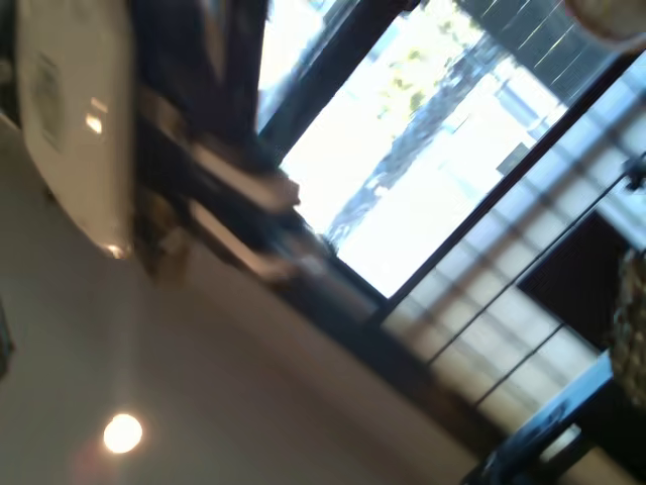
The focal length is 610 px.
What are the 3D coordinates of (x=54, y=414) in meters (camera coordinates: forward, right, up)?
(2.421, -1.041, -0.656)

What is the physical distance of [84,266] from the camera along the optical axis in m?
2.599

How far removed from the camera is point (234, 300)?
9.240ft

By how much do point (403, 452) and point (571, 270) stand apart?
4.007ft

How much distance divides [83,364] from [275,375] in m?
0.849

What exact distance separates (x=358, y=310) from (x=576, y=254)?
3.197 ft

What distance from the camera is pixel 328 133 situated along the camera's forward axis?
9.444 feet

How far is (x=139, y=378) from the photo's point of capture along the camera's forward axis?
261.3 cm

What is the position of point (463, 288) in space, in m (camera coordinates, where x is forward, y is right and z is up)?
(2.678, 0.623, -0.182)

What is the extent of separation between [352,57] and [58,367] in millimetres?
1747

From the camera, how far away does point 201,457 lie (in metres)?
2.666

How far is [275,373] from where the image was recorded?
9.484ft

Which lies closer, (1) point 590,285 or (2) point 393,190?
(1) point 590,285

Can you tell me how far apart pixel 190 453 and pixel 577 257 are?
5.798ft

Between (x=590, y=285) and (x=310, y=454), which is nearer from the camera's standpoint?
(x=590, y=285)

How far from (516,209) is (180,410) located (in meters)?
1.646

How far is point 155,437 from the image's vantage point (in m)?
2.596

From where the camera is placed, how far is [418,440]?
9.647 feet

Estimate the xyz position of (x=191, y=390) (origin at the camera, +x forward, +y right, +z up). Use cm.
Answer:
(269.4, -56.5, -62.8)

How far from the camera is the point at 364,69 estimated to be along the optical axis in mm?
2767
